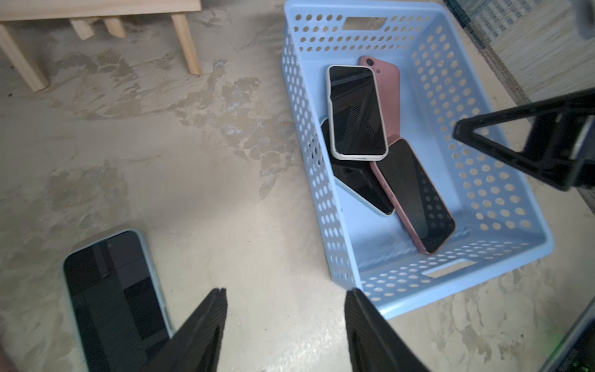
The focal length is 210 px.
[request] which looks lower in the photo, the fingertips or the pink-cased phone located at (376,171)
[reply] In the photo, the fingertips appear lower than the pink-cased phone located at (376,171).
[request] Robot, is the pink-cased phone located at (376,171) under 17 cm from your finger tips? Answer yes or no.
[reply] no
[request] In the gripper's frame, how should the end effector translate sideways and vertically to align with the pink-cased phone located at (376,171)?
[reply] In the gripper's own frame, pointing the fingers straight at the pink-cased phone located at (376,171) calls for a shift of 0.122 m to the right and 0.031 m down.
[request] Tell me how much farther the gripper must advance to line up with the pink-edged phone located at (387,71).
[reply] Along where the gripper points, the separation between its tips and the pink-edged phone located at (387,71) is 0.316 m.
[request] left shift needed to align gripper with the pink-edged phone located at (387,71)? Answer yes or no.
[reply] no
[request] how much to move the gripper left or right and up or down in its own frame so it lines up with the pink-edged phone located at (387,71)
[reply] In the gripper's frame, pointing the fingers straight at the pink-edged phone located at (387,71) calls for a shift of 0.162 m to the right and 0.083 m up.
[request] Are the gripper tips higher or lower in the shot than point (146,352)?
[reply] The gripper tips are higher in the shot.
